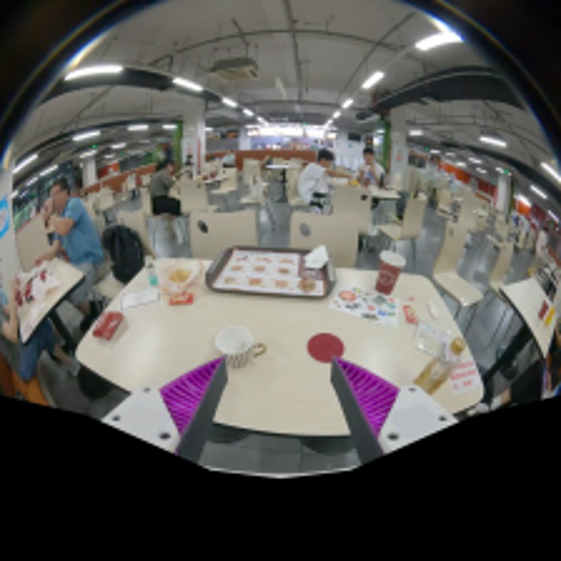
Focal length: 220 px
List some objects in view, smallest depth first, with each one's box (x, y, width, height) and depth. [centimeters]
- glass bottle: [413, 338, 53, 58], 29.5 cm
- white striped mug: [215, 326, 53, 42], 47.6 cm
- red small box: [93, 311, 30, 30], 48.2 cm
- red round coaster: [308, 333, 38, 30], 50.0 cm
- red paper cup: [376, 250, 30, 46], 60.2 cm
- colorful sticker sheet: [331, 286, 67, 42], 61.0 cm
- brown serving tray: [205, 245, 131, 53], 74.2 cm
- colorful sticker sheet: [213, 250, 113, 46], 75.8 cm
- crumpled white napkin: [306, 245, 22, 23], 79.0 cm
- beige chair: [291, 213, 67, 55], 100.3 cm
- beige chair: [190, 210, 68, 50], 102.1 cm
- black backpack: [103, 225, 42, 58], 107.4 cm
- beige chair: [433, 223, 50, 98], 126.7 cm
- beige chair: [333, 185, 45, 55], 173.3 cm
- beige chair: [378, 198, 48, 72], 178.8 cm
- beige chair: [180, 180, 38, 35], 204.8 cm
- beige chair: [210, 168, 28, 40], 337.1 cm

